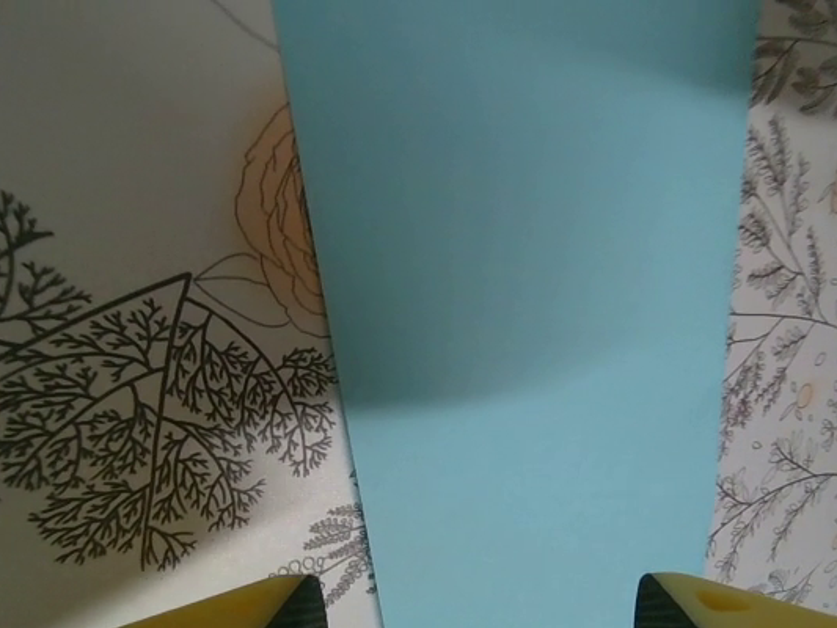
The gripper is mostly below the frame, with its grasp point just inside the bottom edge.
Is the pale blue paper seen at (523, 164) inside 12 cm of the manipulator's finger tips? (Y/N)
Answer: Y
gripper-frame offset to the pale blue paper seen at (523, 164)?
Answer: 0.9 cm right, 5.7 cm up and 5.7 cm forward
